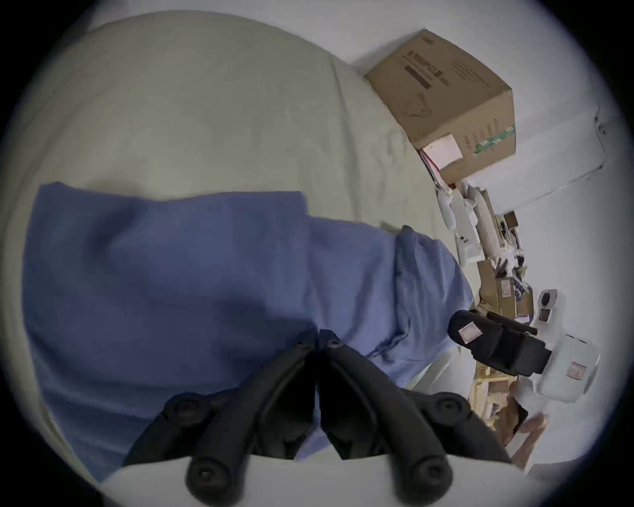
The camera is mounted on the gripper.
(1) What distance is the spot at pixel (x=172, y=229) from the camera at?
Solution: 8.4cm
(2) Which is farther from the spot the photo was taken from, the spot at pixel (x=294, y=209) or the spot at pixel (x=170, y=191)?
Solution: the spot at pixel (x=294, y=209)
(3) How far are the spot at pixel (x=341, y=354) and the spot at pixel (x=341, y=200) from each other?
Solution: 14.3cm
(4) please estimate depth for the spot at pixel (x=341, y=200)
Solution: 18.0cm
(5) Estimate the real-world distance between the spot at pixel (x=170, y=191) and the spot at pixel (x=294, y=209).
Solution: 8.8cm
